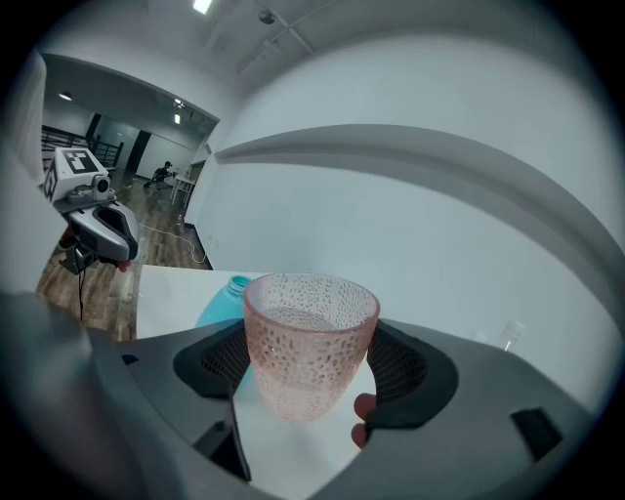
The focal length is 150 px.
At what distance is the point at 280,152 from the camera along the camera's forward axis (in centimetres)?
111.0

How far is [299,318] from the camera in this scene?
102mm

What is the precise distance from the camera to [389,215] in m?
0.561

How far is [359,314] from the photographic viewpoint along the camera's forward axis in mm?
89

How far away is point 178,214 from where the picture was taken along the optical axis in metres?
2.637

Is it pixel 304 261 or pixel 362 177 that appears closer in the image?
pixel 362 177

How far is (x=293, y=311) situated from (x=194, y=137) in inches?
240.04

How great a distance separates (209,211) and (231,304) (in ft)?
8.147

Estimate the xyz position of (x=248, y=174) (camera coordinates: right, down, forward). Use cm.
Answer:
(-64.6, -77.0, 140.0)

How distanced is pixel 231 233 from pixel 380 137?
1434mm

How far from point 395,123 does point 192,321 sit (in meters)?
0.839

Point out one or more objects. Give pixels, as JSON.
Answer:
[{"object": "cup", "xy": [308, 366]}]

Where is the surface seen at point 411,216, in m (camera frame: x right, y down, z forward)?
(0.399, -0.122, 0.507)

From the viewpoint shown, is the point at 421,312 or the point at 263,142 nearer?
the point at 421,312

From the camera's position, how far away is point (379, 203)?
1.944ft

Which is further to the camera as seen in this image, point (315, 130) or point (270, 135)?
point (270, 135)

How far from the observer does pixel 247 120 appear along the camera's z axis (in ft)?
4.903

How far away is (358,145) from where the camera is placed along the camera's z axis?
2.194ft
